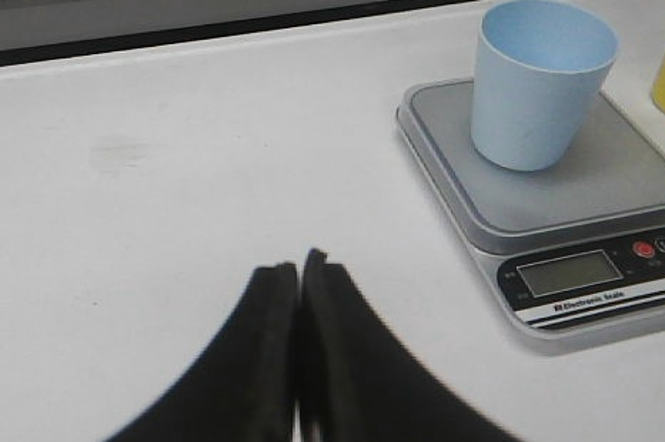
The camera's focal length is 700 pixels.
**How far is the scale at <592, 248> located from the cup at <545, 52>?**
120 mm.

**Compute the depth of the scale at <592, 248> in camera coordinates.**
407 mm.

**Actual length of the cup at <545, 52>, please.**
102 mm.

